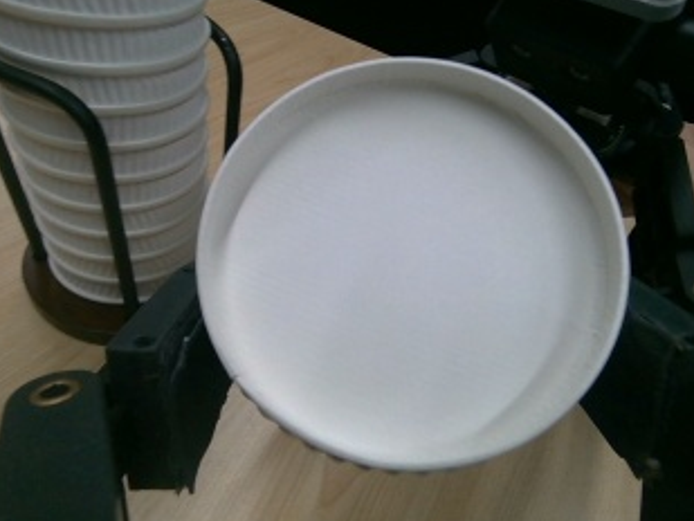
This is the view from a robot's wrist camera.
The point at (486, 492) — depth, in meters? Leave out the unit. 0.216
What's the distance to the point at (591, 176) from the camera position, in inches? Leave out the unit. 2.7
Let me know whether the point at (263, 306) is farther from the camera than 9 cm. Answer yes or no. No
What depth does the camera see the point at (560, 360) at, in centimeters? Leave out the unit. 6.8
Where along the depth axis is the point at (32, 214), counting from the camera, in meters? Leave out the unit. 0.225
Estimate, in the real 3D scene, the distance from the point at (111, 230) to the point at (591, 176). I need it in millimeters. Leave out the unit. 172
